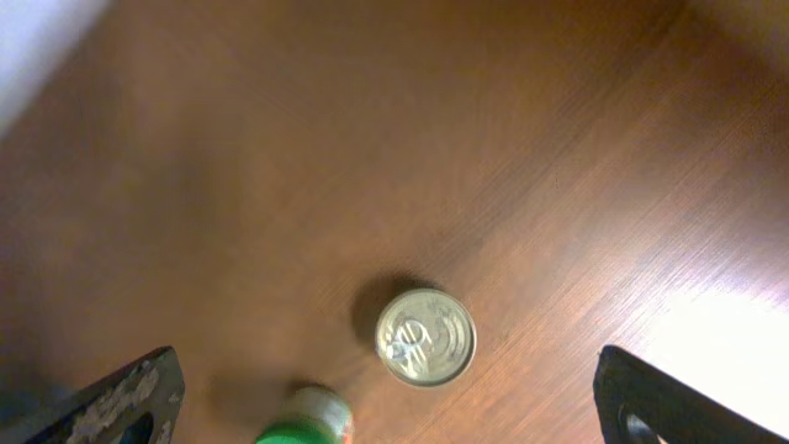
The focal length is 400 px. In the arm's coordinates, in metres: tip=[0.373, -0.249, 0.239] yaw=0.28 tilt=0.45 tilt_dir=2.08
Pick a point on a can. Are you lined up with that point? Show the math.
Can: pixel (425, 331)
Spot straight below the gripper: (423, 265)
Gap right in the image ≈ 0.004 m
Gap up in the image ≈ -0.049 m
Image right, in the arm's axes = (cos(yaw), sin(yaw)) = (cos(0.28), sin(0.28)) = (0.961, 0.276)
Image up, in the arm's axes = (-sin(yaw), cos(yaw)) = (-0.276, 0.961)
Move = gap right × image right + gap up × image up = 0.004 × (0.961, 0.276) + (-0.049) × (-0.276, 0.961) = (0.017, -0.046) m
New position = tip + move = (0.373, -0.249) + (0.017, -0.046) = (0.390, -0.295) m
Distance to move = √(0.017² + (-0.046)²) = 0.049 m
Lined up (within 0.02 m)? 0.049 ≥ 0.02, so no
